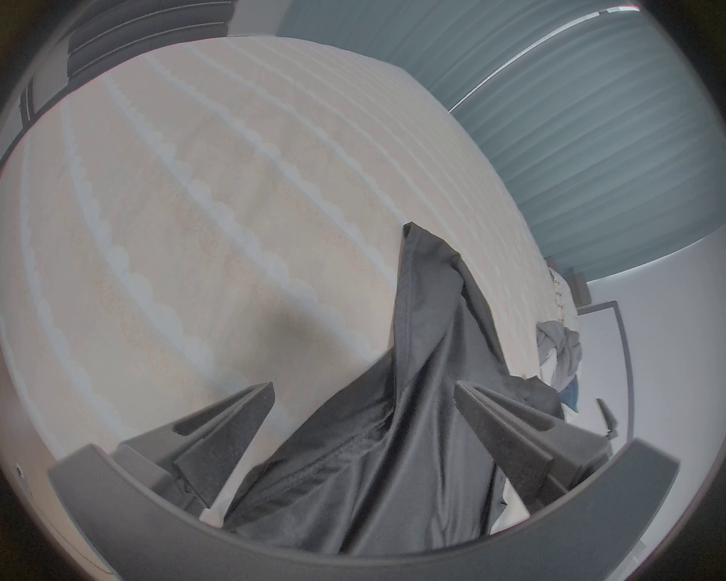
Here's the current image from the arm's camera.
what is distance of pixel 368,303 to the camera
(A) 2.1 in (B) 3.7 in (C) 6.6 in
(C) 6.6 in
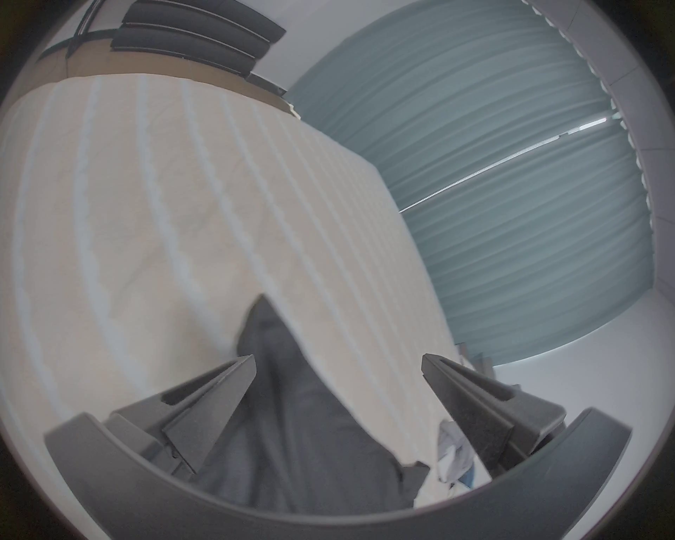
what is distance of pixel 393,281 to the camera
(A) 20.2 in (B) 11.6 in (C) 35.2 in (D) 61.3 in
(A) 20.2 in
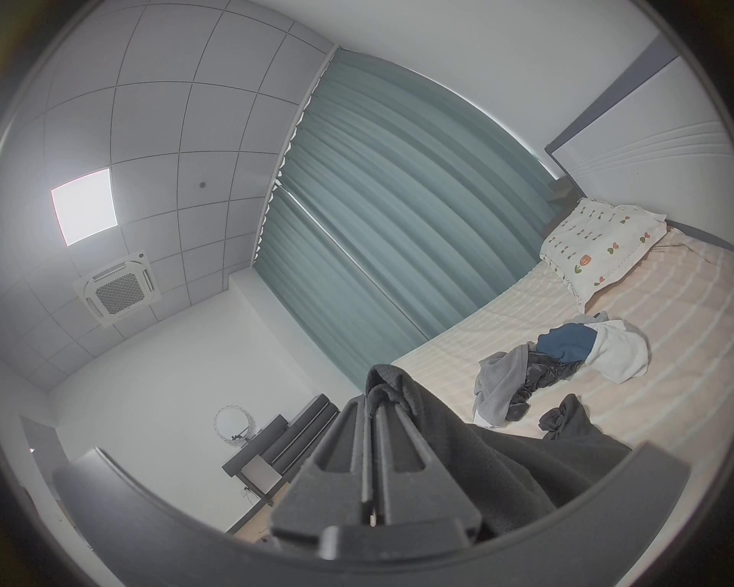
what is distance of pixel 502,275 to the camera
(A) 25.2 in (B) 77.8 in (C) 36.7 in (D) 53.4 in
(D) 53.4 in
